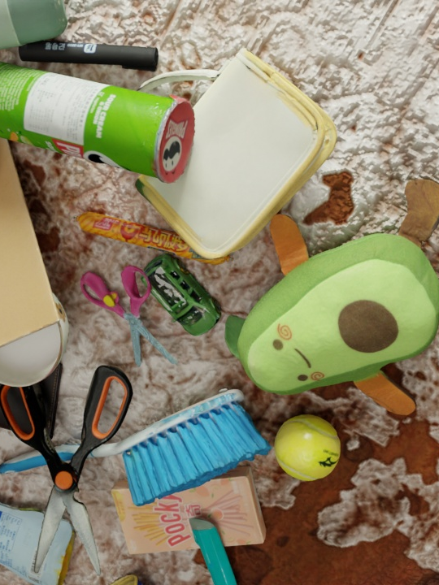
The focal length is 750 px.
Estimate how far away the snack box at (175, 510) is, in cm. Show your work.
Opposite edges: (119, 520), (259, 504)
Real span parallel to the image plane ≈ 15.5 cm
Span in the image = √((259 - 119)² + (520 - 504)²) = 141 px
Depth = focal length × real span / span in the image = 750 × 15.5 / 141 = 82.4 cm
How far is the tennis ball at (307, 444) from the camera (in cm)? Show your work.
Opposite edges: (273, 447), (340, 447)
Real span parallel to the image plane ≈ 6.7 cm
Span in the image = 340 - 273 = 67 px
Depth = focal length × real span / span in the image = 750 × 6.7 / 67 = 75.0 cm
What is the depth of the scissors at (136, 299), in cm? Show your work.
Opposite edges: (137, 267), (170, 362)
Real span parallel to the image plane ≈ 10.1 cm
Span in the image = √((170 - 137)² + (362 - 267)²) = 101 px
Depth = focal length × real span / span in the image = 750 × 10.1 / 101 = 75.0 cm
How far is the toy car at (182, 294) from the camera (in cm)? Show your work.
Opposite edges: (149, 261), (212, 328)
Real span parallel to the image plane ≈ 9.0 cm
Span in the image = √((212 - 149)² + (328 - 261)²) = 92 px
Depth = focal length × real span / span in the image = 750 × 9.0 / 92 = 73.4 cm
